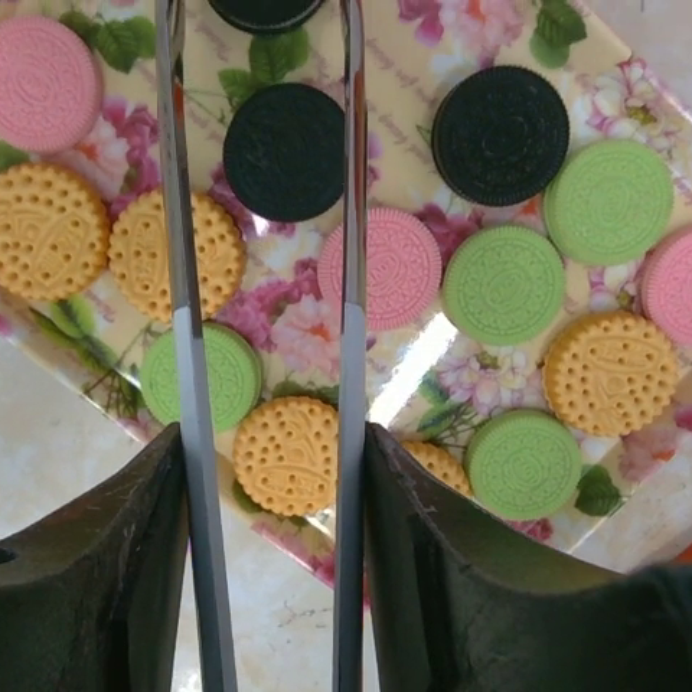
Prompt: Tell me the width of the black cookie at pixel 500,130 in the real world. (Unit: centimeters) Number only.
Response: 4.7

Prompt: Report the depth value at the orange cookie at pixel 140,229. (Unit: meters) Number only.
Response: 0.218

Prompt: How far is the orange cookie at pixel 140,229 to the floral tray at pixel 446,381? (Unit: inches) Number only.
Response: 5.0

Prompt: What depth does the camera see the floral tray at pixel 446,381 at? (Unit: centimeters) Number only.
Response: 24.1

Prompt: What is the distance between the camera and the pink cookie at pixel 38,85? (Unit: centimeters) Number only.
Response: 21.3

